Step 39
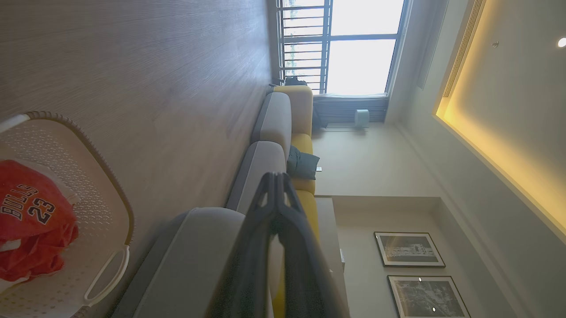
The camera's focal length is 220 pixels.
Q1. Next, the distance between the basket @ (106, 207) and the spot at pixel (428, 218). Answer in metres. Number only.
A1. 2.93

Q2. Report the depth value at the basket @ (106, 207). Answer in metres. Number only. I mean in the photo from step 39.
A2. 0.43

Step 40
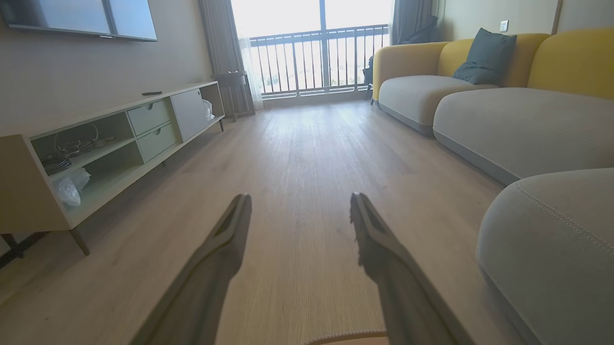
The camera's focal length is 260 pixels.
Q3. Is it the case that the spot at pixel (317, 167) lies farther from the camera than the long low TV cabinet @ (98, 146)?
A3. Yes.

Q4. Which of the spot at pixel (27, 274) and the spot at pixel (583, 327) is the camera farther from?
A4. spot at pixel (27, 274)

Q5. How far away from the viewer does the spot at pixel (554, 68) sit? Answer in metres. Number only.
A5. 1.26

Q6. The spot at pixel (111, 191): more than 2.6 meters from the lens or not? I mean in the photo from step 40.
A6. No.

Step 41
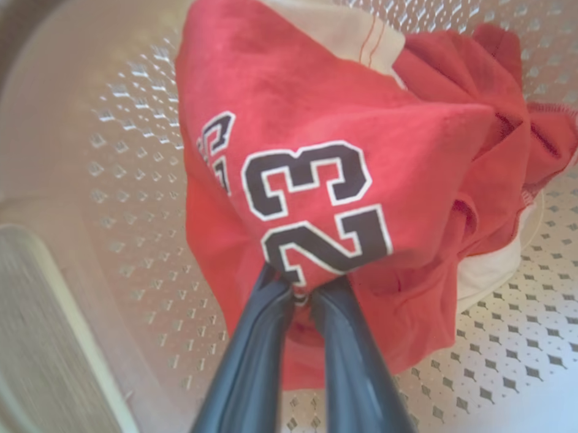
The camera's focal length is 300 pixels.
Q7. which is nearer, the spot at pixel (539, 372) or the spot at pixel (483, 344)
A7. spot at pixel (539, 372)

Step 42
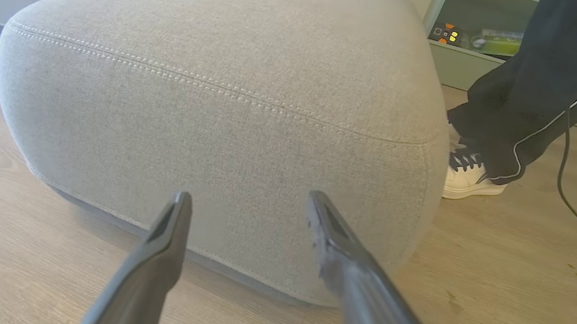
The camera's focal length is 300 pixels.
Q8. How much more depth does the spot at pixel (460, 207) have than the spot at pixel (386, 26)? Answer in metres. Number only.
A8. 0.35

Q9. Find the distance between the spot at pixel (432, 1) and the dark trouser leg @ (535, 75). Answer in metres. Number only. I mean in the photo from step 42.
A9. 0.89

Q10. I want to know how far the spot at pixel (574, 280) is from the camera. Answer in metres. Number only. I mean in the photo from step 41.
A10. 0.16

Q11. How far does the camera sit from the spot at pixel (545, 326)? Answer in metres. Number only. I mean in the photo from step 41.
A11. 0.15

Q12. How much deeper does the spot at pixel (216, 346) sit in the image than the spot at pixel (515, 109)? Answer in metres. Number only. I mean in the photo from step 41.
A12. 0.07

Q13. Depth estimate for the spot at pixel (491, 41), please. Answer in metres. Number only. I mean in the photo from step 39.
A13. 2.27

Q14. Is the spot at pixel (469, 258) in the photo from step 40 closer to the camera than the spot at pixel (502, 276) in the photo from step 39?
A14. Yes.

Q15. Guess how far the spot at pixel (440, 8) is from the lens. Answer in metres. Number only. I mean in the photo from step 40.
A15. 2.72

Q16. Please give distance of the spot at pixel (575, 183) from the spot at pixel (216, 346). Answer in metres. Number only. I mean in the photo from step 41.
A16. 0.25

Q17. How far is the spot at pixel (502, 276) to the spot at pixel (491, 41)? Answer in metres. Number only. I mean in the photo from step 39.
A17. 2.38

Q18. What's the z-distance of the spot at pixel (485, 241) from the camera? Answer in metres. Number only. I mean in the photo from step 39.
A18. 1.90

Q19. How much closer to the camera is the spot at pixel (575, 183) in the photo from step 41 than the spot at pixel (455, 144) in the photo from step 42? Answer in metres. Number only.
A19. 0.73

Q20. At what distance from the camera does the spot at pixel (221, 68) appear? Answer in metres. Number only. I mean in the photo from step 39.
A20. 1.31

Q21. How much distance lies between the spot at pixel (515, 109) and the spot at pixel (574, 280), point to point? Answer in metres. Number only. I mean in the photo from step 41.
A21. 0.11

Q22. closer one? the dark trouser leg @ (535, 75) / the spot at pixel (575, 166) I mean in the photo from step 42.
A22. dark trouser leg @ (535, 75)

